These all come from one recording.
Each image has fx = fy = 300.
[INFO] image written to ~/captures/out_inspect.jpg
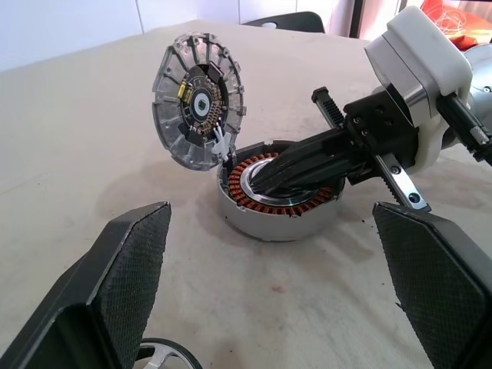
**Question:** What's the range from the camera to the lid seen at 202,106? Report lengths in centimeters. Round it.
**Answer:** 18

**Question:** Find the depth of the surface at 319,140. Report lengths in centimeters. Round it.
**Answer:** 19

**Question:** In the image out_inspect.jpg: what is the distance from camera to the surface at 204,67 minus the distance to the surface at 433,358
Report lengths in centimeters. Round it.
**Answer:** 9

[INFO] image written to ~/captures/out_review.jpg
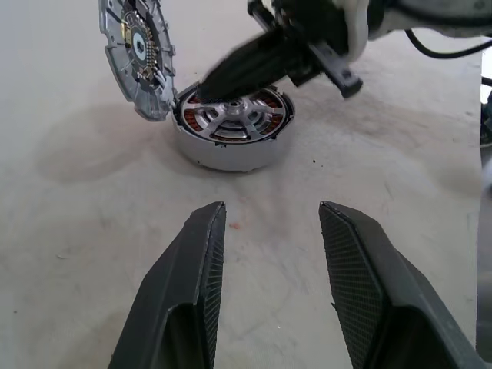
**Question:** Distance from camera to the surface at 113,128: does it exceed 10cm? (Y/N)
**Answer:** Y

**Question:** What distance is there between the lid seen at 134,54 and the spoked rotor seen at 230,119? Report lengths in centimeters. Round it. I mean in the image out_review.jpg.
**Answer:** 8

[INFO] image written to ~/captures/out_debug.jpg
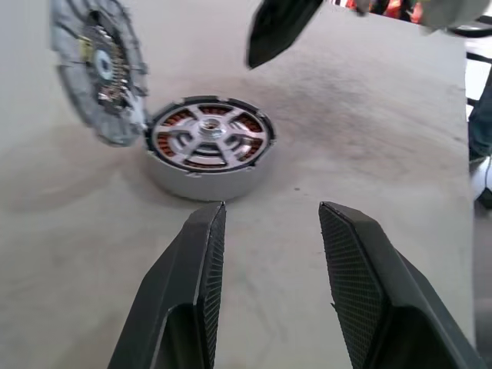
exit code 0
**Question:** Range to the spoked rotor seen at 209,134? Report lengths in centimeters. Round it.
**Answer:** 17

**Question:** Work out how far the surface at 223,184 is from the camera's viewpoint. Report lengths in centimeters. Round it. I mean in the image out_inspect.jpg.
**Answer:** 21

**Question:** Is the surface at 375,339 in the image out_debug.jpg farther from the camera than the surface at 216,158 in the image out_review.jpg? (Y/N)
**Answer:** N

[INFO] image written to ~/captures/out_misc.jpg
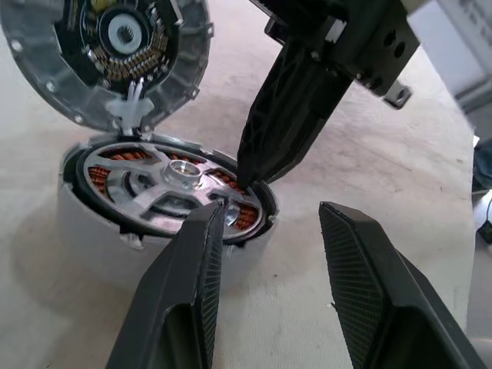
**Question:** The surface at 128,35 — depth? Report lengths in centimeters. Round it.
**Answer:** 12

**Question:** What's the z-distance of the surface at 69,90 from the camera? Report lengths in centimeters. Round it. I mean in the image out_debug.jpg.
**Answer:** 11

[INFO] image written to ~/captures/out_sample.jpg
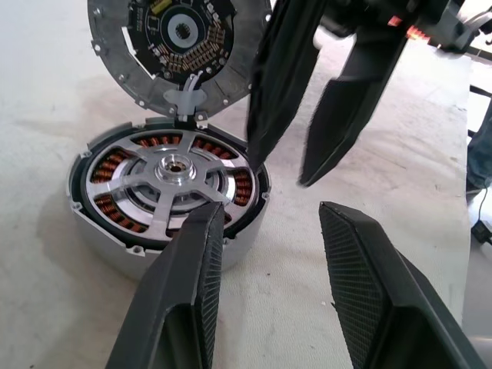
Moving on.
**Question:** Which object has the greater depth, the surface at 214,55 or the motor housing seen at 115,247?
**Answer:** surface at 214,55

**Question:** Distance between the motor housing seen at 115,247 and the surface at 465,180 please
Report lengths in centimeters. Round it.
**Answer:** 28

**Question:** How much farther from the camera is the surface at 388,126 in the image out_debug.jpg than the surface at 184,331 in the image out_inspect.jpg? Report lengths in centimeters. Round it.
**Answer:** 10

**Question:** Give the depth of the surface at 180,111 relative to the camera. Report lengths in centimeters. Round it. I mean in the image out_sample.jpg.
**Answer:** 17

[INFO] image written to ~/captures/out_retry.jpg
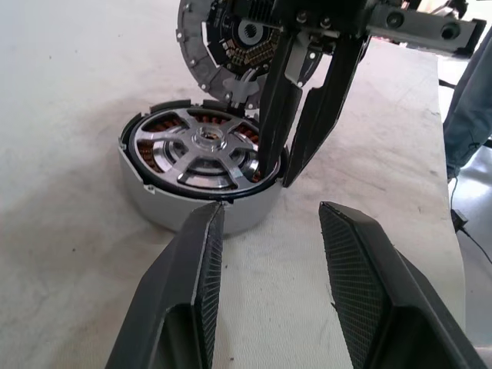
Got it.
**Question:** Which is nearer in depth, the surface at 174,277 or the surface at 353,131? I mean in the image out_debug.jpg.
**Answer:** surface at 174,277

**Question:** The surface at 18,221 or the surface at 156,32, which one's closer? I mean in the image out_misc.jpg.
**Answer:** surface at 156,32

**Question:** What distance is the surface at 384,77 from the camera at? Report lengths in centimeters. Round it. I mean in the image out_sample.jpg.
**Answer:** 12

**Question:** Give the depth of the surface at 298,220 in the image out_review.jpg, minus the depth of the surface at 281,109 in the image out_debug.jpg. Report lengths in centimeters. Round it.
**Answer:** -7

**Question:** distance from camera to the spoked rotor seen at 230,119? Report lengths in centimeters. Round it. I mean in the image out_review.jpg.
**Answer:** 21

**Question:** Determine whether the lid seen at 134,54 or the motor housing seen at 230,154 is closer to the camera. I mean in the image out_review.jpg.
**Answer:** lid

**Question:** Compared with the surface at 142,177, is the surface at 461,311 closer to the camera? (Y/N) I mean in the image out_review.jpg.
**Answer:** Y

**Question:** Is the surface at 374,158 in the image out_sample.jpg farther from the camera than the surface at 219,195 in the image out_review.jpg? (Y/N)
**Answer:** Y

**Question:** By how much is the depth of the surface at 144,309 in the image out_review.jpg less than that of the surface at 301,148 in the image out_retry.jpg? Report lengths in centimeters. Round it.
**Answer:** 8

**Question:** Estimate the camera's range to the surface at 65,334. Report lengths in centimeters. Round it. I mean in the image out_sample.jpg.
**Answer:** 12

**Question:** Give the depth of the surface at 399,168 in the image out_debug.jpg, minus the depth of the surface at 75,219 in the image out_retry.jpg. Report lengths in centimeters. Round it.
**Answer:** 8

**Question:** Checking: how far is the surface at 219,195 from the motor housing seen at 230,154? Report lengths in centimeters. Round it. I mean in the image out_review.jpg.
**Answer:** 3

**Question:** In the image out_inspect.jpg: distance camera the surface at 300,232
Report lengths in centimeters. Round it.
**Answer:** 19

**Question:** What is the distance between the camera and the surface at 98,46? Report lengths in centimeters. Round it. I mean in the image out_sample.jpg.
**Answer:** 14

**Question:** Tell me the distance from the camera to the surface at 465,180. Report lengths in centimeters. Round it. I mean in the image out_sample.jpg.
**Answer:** 26

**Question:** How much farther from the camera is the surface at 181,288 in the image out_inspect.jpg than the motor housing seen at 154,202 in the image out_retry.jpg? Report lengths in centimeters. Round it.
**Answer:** 4

